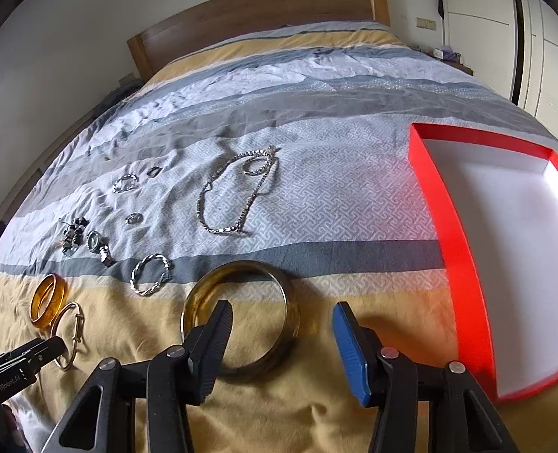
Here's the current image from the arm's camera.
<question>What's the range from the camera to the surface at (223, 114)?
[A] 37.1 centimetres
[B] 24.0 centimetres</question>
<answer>A</answer>
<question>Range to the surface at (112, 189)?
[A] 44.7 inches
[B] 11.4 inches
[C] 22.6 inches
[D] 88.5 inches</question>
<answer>B</answer>
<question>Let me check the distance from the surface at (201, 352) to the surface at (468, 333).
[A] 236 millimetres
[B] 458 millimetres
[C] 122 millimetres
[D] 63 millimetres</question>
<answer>C</answer>
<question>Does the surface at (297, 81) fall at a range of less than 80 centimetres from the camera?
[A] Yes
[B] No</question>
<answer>A</answer>
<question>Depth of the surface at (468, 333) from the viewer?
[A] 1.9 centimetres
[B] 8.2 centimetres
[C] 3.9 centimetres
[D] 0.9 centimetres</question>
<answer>B</answer>
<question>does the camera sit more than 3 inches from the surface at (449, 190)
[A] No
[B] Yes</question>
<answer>B</answer>
